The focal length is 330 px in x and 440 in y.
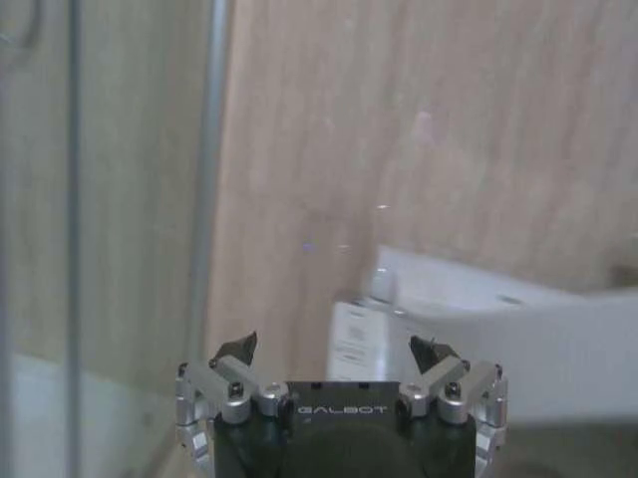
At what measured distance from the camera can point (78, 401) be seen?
1.499ft

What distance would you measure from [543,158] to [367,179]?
1.265 feet

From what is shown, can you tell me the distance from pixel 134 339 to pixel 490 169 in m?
0.766

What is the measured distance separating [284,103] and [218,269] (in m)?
0.337

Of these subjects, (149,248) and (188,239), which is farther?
(188,239)

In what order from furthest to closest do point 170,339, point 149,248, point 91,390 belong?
point 170,339, point 149,248, point 91,390

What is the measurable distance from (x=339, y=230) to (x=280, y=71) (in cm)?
29.7

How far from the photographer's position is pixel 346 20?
0.682 meters

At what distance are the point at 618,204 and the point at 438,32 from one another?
48.8cm

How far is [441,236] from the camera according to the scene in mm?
740

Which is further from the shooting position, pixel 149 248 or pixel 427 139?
pixel 427 139

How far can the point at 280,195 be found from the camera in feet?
2.471

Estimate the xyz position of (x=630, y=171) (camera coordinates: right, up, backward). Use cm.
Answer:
(66.9, 11.8, -68.5)

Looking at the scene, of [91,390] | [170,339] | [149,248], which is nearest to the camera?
[91,390]

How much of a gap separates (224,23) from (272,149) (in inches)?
8.64

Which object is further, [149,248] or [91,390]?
[149,248]

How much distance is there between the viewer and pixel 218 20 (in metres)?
0.676

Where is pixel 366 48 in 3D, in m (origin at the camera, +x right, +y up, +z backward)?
(0.098, 0.316, -0.688)

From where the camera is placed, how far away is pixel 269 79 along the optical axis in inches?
28.09

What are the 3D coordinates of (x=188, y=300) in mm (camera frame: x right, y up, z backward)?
(-308, -98, -756)

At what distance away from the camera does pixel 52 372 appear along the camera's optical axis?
418 mm

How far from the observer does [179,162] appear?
667 millimetres

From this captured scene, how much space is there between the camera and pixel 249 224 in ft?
2.523
